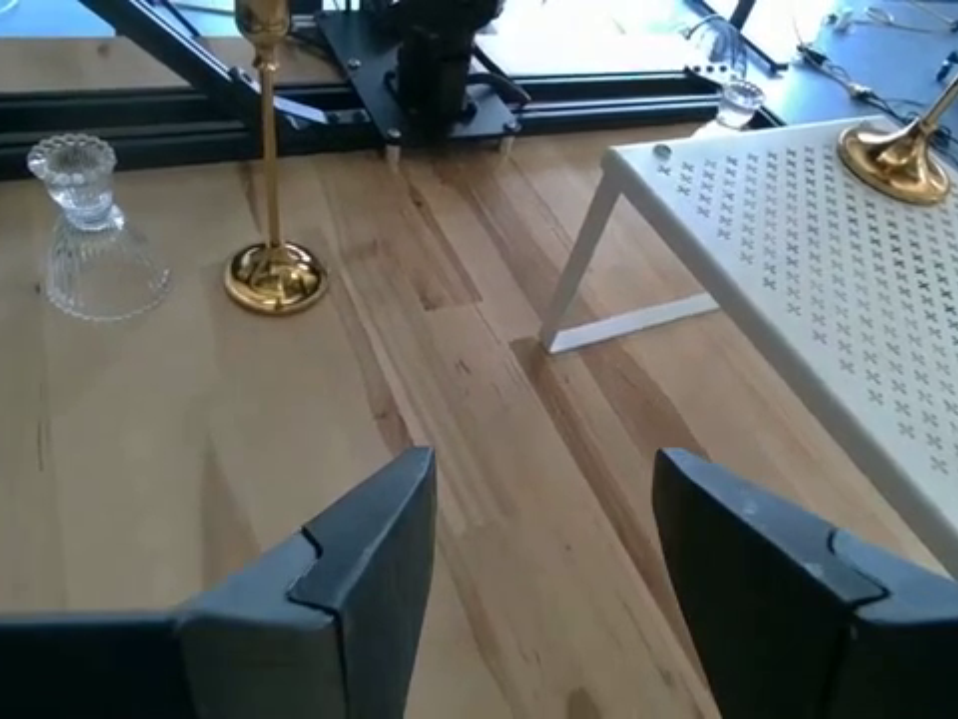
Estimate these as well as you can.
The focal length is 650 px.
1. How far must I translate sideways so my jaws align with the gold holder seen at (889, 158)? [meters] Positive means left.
-0.209
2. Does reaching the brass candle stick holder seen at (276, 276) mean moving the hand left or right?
left
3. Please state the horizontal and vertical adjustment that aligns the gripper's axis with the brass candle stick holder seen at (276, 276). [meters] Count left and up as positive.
[0.152, -0.040]
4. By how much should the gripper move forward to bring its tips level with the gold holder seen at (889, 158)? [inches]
11.0
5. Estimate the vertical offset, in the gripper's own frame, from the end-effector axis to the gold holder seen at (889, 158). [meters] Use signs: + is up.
0.035
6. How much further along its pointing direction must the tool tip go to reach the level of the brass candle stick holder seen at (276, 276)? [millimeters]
312
